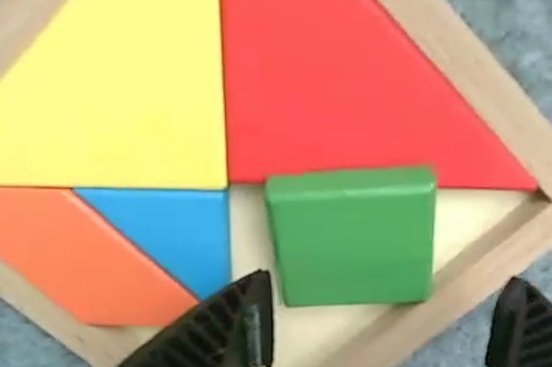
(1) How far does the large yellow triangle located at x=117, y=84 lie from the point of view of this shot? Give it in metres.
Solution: 0.125
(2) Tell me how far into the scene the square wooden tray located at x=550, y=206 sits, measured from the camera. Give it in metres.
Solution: 0.135
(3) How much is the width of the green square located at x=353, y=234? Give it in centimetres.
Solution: 3.5
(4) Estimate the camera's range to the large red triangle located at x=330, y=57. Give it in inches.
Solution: 4.8
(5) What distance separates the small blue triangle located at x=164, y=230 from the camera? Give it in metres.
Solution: 0.137
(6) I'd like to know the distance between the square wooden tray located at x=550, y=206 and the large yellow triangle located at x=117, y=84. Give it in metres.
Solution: 0.098
